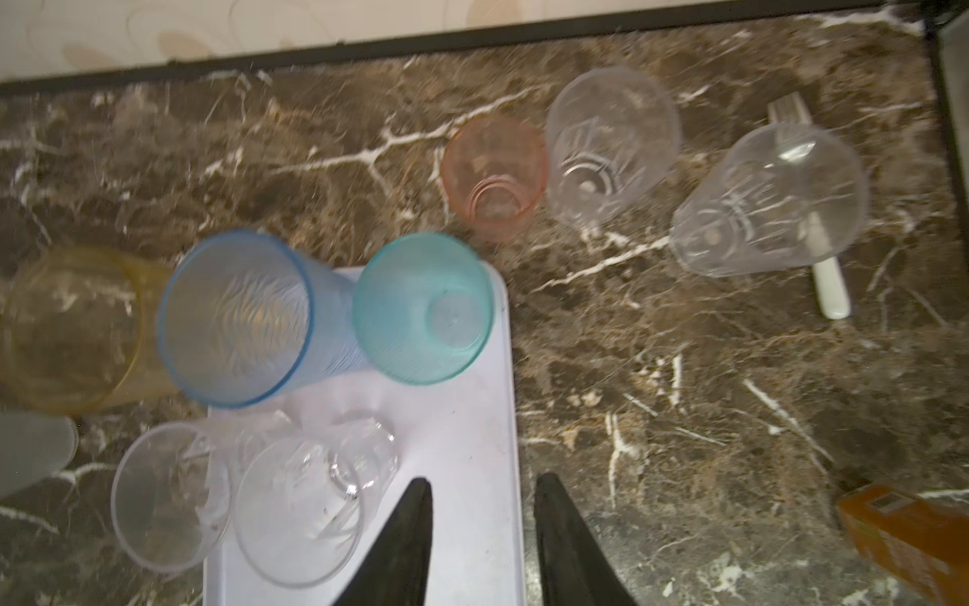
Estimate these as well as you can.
Along where the gripper points, the separation between its tips and the tray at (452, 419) is sixteen centimetres.
Relative to the end effector, the tray falls on the left.
